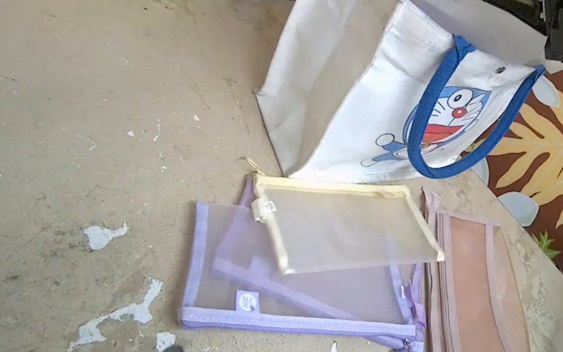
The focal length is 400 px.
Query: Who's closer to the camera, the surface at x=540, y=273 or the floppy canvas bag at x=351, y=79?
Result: The floppy canvas bag at x=351, y=79.
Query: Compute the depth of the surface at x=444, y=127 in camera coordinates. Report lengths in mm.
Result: Roughly 452mm.
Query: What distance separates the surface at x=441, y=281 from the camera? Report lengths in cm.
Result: Roughly 46.5cm.
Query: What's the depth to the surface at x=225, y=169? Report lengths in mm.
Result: Roughly 466mm.
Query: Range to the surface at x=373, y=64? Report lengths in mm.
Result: Roughly 373mm.
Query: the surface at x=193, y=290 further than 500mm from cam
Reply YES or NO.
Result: NO.
